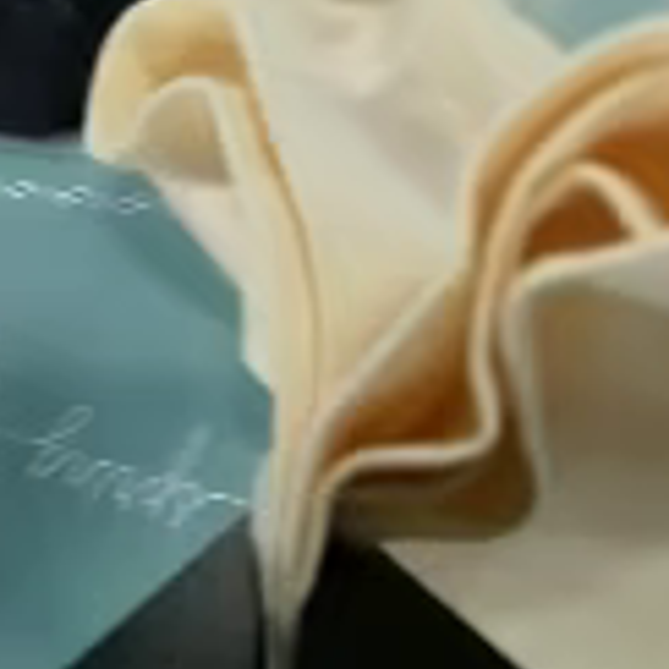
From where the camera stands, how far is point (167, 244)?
558 millimetres

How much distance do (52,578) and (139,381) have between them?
98 mm

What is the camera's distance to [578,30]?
18.26 inches

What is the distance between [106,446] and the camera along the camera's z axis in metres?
0.560

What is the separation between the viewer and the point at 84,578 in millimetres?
555

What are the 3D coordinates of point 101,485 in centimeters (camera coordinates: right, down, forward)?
(-10.4, 6.7, 55.8)

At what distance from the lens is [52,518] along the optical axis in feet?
1.867

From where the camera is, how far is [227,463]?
52.5 centimetres

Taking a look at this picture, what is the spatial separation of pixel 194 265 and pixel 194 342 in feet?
0.112

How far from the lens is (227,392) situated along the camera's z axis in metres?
0.531

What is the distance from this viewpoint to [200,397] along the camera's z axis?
0.538 m

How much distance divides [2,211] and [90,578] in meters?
0.186

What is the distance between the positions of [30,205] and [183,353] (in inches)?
4.79

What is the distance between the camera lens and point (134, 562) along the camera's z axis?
1.783 ft

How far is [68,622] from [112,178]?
20.3 centimetres

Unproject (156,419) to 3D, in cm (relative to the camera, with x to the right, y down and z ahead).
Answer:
(-7.8, 3.7, 54.8)

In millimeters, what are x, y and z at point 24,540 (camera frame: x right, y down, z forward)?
(-143, 95, 576)
